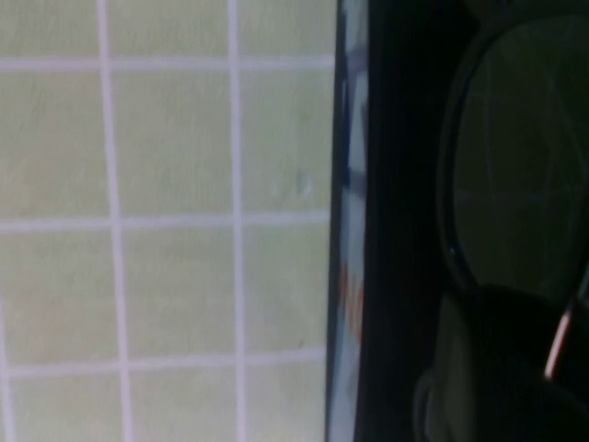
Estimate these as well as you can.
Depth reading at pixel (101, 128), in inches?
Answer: 7.0in
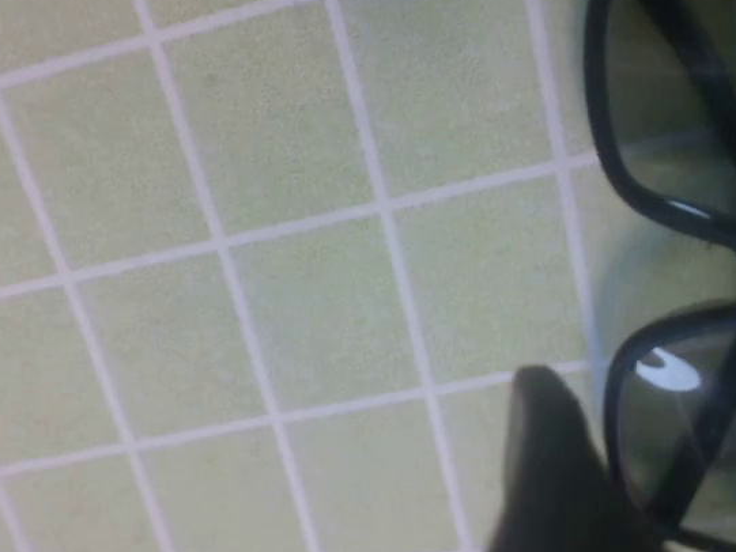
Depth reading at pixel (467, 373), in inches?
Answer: 8.1in
